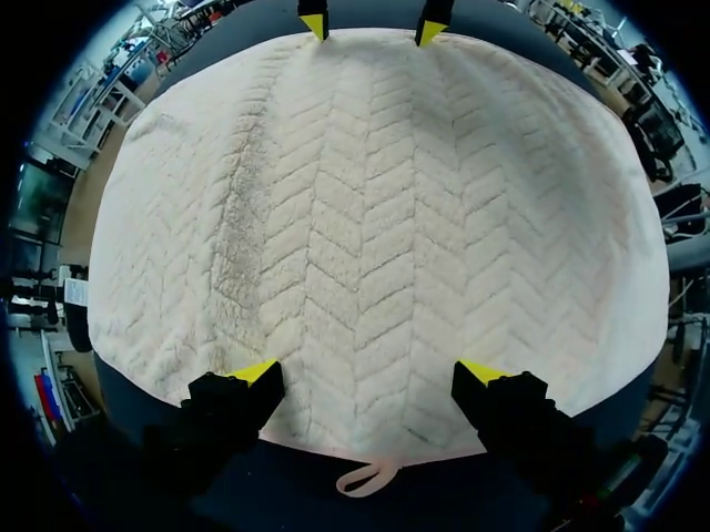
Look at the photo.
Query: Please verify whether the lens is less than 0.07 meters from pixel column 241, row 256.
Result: No
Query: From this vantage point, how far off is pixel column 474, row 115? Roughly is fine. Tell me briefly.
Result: Maybe 0.11 meters.
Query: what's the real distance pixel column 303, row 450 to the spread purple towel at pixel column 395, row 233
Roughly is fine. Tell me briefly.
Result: This image doesn't seem to have a spread purple towel in it.
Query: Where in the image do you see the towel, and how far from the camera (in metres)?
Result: column 377, row 222, 0.11 meters
